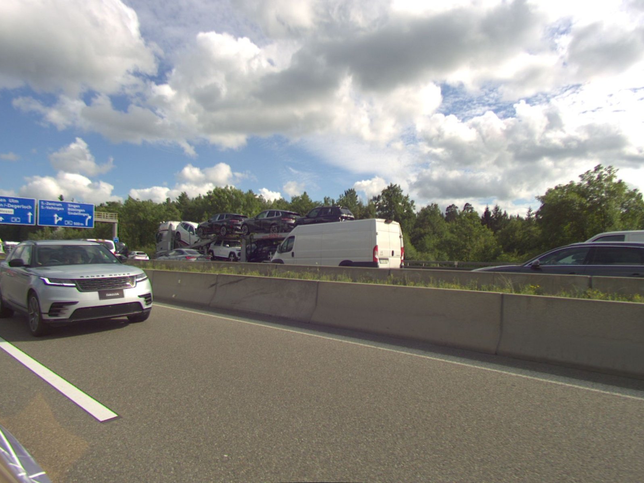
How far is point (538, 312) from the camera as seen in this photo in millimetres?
5223

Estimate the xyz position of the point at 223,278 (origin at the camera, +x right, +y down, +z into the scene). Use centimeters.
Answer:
(-244, 89, 999)

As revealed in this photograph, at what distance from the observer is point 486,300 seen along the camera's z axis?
5708 mm

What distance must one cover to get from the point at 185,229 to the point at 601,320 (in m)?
30.4

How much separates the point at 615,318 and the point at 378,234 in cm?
1020

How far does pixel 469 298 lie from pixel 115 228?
82217mm

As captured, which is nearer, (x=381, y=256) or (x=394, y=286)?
(x=394, y=286)

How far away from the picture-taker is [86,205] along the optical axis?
72.7 metres

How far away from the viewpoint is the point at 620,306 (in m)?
4.68

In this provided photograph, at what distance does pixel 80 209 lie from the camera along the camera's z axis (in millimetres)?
71911

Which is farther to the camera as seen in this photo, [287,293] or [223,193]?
[223,193]

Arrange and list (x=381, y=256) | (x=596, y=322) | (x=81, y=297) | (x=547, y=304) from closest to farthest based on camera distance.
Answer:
(x=596, y=322) < (x=547, y=304) < (x=81, y=297) < (x=381, y=256)

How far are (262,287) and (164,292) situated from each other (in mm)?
4263

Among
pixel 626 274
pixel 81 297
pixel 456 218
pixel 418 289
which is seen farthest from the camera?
pixel 456 218

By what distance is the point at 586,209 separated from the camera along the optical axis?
1168 inches

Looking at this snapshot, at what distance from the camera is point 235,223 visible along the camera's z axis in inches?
1081

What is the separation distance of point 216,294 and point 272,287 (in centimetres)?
211

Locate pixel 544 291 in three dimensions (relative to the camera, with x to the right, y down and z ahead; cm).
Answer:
(321, 70, 579)

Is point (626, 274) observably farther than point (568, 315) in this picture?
Yes

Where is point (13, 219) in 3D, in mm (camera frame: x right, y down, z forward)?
(-49613, -3398, 64665)

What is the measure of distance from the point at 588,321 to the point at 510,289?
126cm

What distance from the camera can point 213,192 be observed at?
64699 millimetres

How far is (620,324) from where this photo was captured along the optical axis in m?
4.68
